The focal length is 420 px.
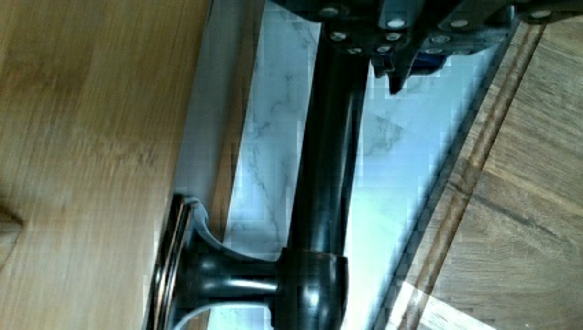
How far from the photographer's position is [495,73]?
244mm

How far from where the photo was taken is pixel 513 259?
0.223 m

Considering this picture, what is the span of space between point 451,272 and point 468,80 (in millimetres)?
109

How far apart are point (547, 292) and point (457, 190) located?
6.8 centimetres

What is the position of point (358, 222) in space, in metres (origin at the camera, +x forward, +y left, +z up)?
(0.230, -0.033, -0.033)

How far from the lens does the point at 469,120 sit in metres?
0.240

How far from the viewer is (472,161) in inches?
9.20

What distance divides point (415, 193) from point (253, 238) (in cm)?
9.2

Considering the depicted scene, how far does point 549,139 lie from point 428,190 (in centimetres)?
7.4

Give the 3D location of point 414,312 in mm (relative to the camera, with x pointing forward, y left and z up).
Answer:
(215, -59, -77)

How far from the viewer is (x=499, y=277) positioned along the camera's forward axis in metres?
0.220

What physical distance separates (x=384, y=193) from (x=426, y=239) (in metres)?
0.033

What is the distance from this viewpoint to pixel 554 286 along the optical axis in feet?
0.725

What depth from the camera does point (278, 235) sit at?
224 mm

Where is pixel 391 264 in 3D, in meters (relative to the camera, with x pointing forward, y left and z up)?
(0.224, -0.049, -0.055)

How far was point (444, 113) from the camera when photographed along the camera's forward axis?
0.243 metres

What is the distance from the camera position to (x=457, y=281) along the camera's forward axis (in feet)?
0.716

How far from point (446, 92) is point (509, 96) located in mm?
34
